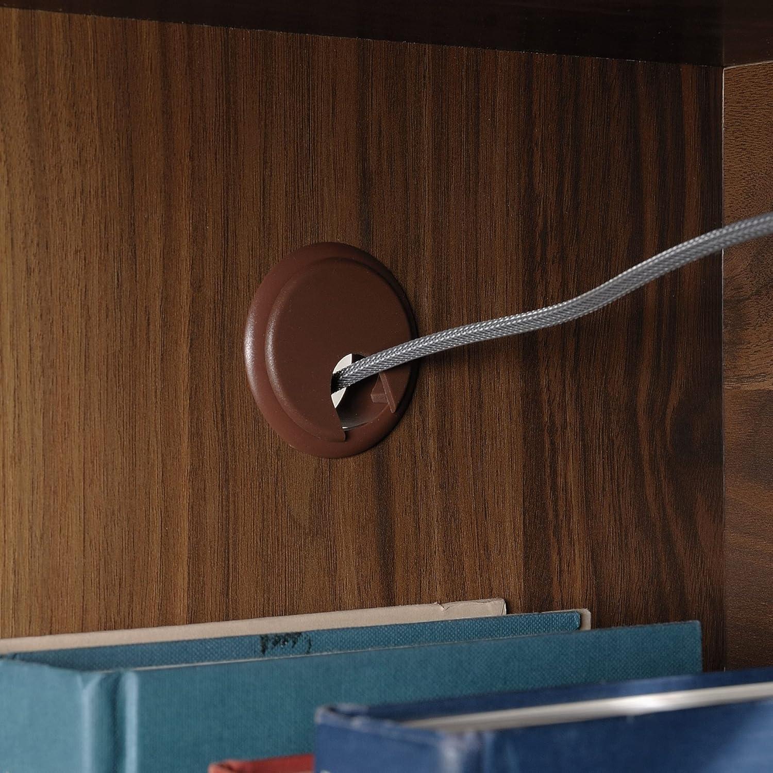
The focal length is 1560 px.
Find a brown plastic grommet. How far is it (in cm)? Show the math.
Location: (317, 341)
Opposite edges: (326, 242), (329, 457)
Apparent size = √((329 - 326)² + (457 - 242)²) = 215 px
True size ≈ 6.3 cm
Depth = focal length · true size / apparent size = 1560 · 6.3 / 215 = 45.7 cm
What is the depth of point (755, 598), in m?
0.50
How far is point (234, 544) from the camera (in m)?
0.45
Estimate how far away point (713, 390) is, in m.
0.51
